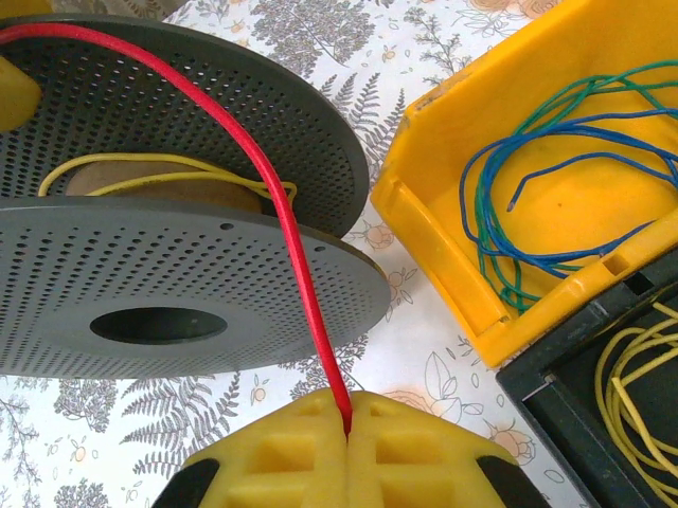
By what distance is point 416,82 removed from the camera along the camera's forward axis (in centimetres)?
31.4

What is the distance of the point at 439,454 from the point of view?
0.07m

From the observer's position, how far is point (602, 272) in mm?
149

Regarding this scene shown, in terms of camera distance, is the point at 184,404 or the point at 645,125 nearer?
the point at 645,125

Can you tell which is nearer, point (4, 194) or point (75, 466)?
point (4, 194)

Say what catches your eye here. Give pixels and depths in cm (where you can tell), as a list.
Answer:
- red cable [283,222]
- yellow bin [451,277]: 20.9 cm

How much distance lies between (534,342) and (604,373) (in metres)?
0.05

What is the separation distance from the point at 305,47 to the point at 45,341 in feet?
1.05

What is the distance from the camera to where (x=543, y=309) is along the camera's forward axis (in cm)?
16.3

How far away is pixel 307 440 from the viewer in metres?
0.07

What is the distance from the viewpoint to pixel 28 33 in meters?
0.12

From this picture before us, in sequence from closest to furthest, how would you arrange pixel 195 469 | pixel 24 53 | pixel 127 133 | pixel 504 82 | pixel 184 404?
pixel 195 469 → pixel 24 53 → pixel 127 133 → pixel 504 82 → pixel 184 404

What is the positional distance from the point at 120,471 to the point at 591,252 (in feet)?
1.03

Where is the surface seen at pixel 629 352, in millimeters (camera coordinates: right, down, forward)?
(131, 45, 186)

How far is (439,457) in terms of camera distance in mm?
67

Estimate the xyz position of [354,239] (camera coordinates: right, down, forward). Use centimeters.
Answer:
(0.8, -0.9, 27.9)

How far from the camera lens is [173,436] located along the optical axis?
0.879 feet

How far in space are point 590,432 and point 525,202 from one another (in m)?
0.13
